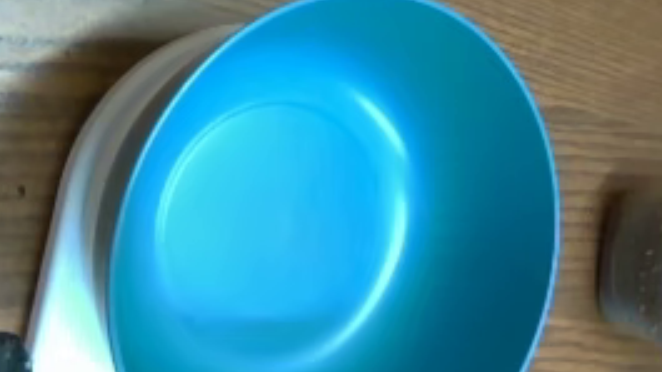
What's the distance from my viewpoint to the surface at 655,143, in meters? Tell me briefly.
0.502 m or so.
How far is the surface at 33,128 away from the surface at 535,238, in meters? Tell me briefly.
roughly 0.185 m
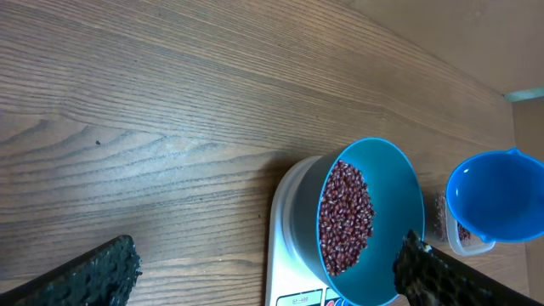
What's the distance from my viewpoint to the surface at 291,127, in meters? Tell me briefly.
0.358 m or so.
How far is the surface at 338,212 away from the surface at 154,84, in meters? Tell me briefly.
roughly 0.234 m
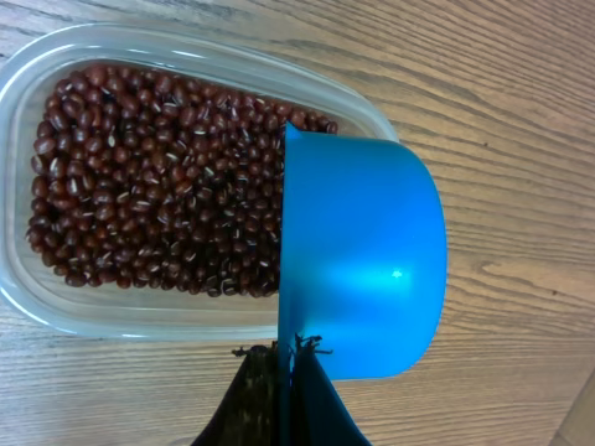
What's the distance from my viewpoint to the surface at 182,81, in meters? Tell me briefly.
0.160 m or so.
How far is the surface at 381,409 away from the surface at 182,81, in meters? Tell me briefly.
roughly 0.326 m
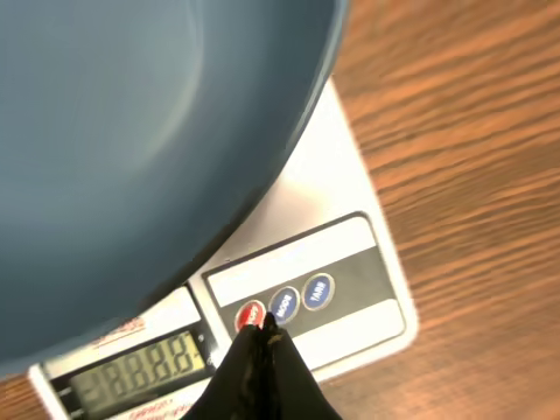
What's the distance from my viewpoint to the surface at 39,20, in meters? Tell me briefly.
0.133 m or so.
How far is the surface at 39,20 away from the surface at 379,148, in meters? Tell me briefly.
roughly 0.141 m
